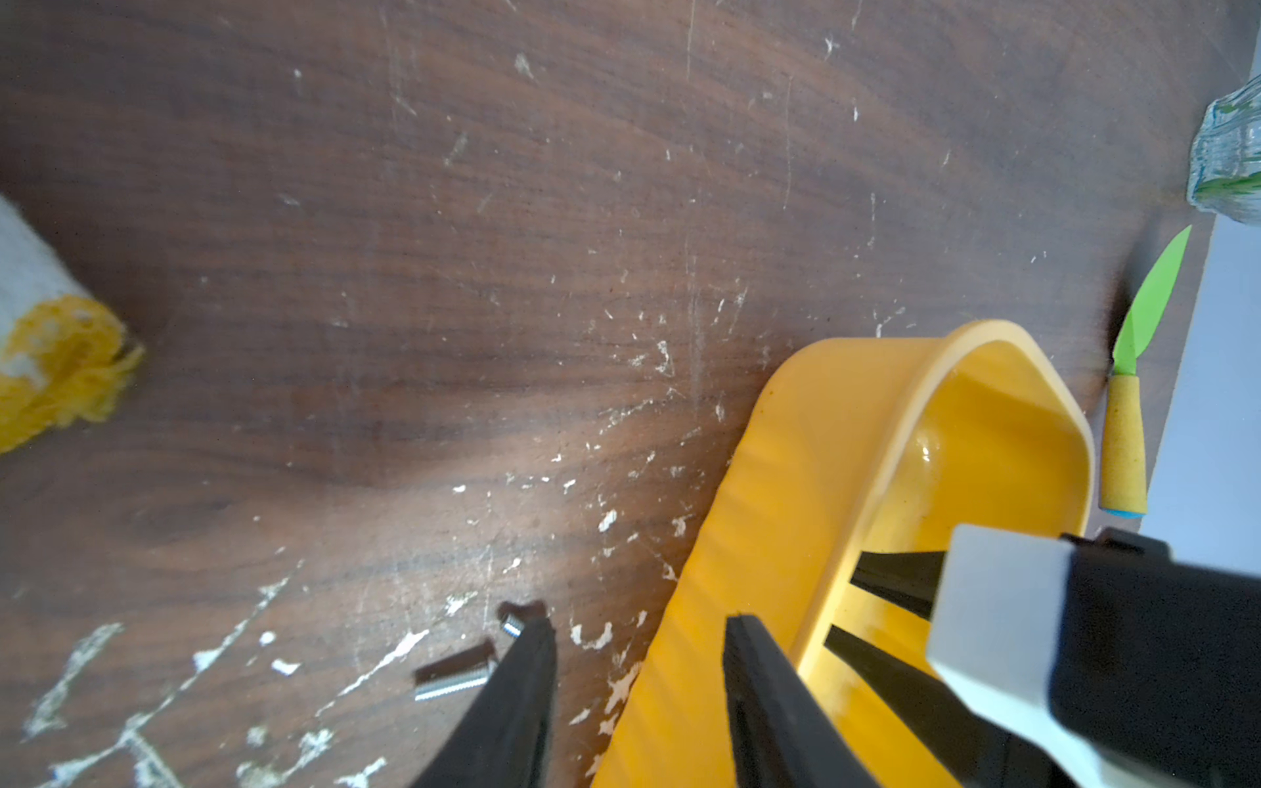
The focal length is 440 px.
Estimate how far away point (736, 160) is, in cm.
15.3
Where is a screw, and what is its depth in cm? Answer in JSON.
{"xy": [440, 682], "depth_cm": 13.3}
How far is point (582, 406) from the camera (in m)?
0.14
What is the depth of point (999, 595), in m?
0.08
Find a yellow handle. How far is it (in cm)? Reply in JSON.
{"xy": [1123, 463], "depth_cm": 33.9}
